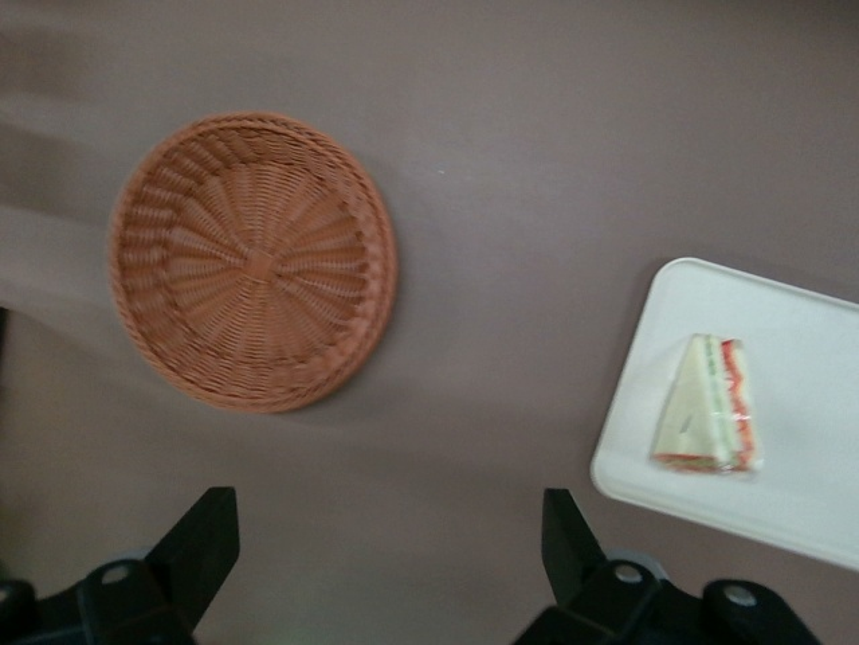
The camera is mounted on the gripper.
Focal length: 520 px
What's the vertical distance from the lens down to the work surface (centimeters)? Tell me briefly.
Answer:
It's 55.5 centimetres up.
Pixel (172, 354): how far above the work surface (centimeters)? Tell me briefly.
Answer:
It's 4.0 centimetres up.
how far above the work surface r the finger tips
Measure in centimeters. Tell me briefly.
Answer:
The drop is 39.9 centimetres.
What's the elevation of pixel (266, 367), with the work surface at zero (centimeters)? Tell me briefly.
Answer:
Its height is 1.5 centimetres.
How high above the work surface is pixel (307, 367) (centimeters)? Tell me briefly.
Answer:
Its height is 2.3 centimetres.
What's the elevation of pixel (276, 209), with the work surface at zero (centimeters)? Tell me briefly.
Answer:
Its height is 1.6 centimetres.
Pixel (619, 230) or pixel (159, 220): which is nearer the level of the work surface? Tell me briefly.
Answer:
It's pixel (619, 230).
